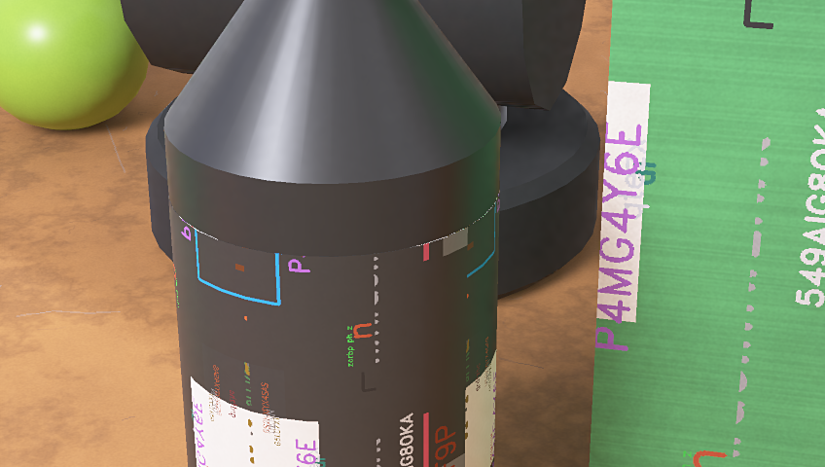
deeper of the spot at pixel [170, 255] and the spot at pixel [648, 161]	spot at pixel [170, 255]
deeper of the spot at pixel [41, 39] and the spot at pixel [363, 428]	spot at pixel [41, 39]
the spot at pixel [808, 75] z-depth (inches)	13.4
distance camera to the spot at pixel [641, 327] (inches)	14.7
the spot at pixel [380, 279] z distance from camera (inches)	12.6
